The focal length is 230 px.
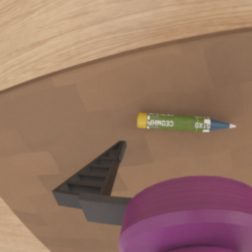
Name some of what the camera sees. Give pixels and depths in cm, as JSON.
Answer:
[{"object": "marker", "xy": [179, 122], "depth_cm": 19.2}]

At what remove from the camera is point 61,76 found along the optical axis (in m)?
0.203

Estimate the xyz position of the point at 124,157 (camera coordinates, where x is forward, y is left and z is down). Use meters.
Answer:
(0.239, 0.002, 0.034)

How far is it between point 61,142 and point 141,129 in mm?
92

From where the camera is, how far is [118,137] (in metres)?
0.226

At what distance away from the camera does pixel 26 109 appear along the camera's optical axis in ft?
0.754

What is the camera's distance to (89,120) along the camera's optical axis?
222 millimetres

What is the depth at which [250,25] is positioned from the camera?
889 millimetres

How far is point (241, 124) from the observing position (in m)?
0.196

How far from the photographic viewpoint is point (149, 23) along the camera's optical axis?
987mm

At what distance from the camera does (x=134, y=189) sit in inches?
10.31

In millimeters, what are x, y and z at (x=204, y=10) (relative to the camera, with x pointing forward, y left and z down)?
(906, -350, -541)
